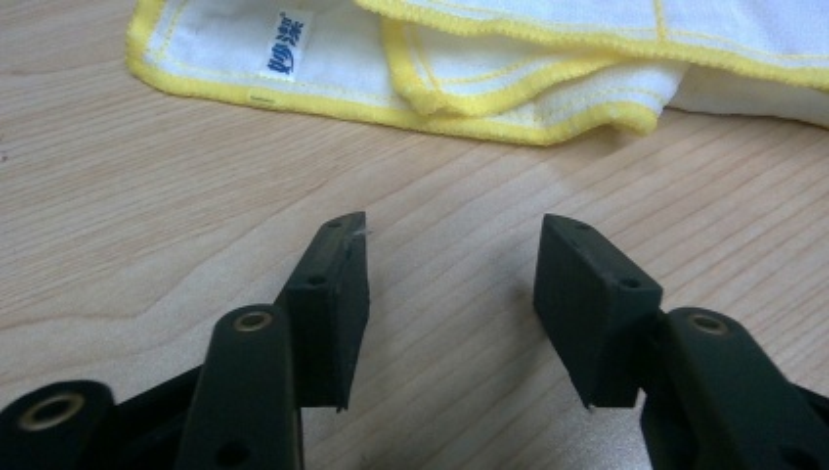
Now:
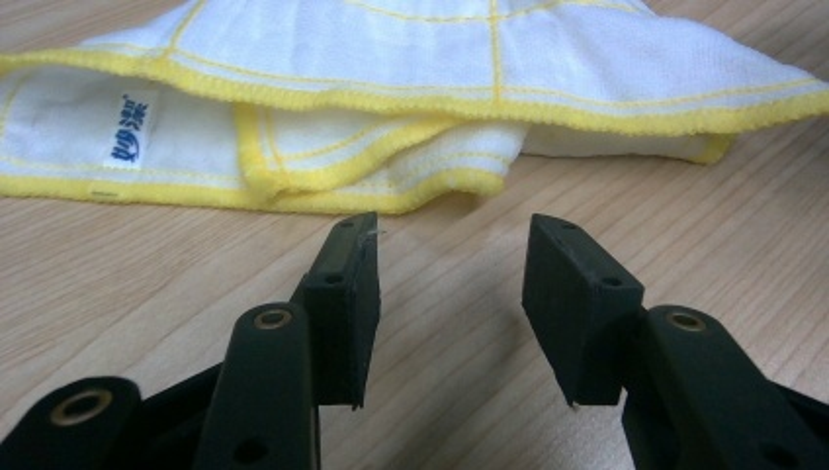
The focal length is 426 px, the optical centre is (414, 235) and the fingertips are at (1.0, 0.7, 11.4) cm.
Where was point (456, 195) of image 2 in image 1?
[608, 131]
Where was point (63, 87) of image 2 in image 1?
[225, 1]
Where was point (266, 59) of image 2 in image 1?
out of view
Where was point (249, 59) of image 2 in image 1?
out of view
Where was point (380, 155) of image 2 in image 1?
[536, 86]
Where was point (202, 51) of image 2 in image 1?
out of view
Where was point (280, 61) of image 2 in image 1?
out of view
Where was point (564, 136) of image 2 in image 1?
[709, 90]
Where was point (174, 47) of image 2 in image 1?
out of view
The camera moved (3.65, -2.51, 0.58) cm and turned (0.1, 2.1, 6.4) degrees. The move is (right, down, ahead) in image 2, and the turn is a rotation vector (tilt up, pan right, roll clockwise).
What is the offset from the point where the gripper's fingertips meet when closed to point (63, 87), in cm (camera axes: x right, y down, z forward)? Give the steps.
Same point in image 1: (225, 1)
Lens distortion: small
With the camera's turn undone = (225, 1) rotated by (-0.1, -2.1, -6.4) degrees = (181, 21)
Disparity in x = 181 − 63 = 118 px
Pixels from centre = 181 − 414 = -233 px
Depth = (focal length × move right − pixels from centre × move ahead) ÷ disparity = (426 × 3.65 − (-233) × 0.58) ÷ 118 = (1554.9 − (-135.14)) ÷ 118 = 1690.04 ÷ 118 = 14.3 cm
Right of the camera = (x − centre x) × depth ÷ focal length = (63 − 414) × 14.3 ÷ 426 = -11.8 cm
Down from the camera = (y − centre y) × depth ÷ focal length = (87 − 235) × 14.3 ÷ 426 = -5.0 cm
Offset = (right, down, depth) − fingertips = (-11.8, -5.0, 14.3) − (1.0, 0.7, 11.4) = (-12.8, -5.7, 2.9) cm
Between the fingers? no
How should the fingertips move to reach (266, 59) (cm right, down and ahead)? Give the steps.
Same point in image 1: out of view, so can't triangulate
Depth by eye ≈ 12.6 cm
Right of the camera = (x − centre x) × depth ÷ focal length = (266 − 414) × 12.6 ÷ 426 = -4.4 cm
Down from the camera = (y − centre y) × depth ÷ focal length = (59 − 235) × 12.6 ÷ 426 = -5.2 cm
Offset = (right, down, depth) − fingertips = (-4.4, -5.2, 12.6) − (1.0, 0.7, 11.4) = (-5.4, -5.9, 1.2) cm
Between the fingers? no
